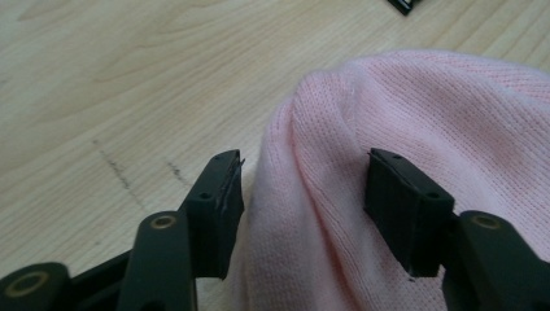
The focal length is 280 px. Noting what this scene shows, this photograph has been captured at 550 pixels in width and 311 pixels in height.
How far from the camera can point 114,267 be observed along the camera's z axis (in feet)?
0.206

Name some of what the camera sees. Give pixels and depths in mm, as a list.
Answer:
- pink beanie [420, 110]: 120 mm

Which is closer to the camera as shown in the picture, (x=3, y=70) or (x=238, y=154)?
(x=238, y=154)

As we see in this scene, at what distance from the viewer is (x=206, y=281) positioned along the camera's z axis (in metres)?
0.103

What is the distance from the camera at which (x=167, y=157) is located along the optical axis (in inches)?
5.14

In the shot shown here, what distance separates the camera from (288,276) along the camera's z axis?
0.091 metres

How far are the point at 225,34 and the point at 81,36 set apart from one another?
74 mm

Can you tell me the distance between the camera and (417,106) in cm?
12.0

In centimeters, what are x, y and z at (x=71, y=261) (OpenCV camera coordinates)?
(-8.8, 4.5, 12.0)

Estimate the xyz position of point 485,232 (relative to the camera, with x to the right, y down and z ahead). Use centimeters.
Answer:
(4.8, 1.8, 6.4)

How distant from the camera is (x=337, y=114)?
0.341ft

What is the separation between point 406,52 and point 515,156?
6.4cm

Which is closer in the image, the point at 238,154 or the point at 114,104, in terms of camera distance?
the point at 238,154

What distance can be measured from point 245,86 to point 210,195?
7.9 centimetres

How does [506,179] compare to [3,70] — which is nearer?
[506,179]

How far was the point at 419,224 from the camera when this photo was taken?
7.3 cm

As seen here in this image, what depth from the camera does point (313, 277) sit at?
0.094 metres

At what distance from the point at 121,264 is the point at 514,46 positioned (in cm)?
19.8
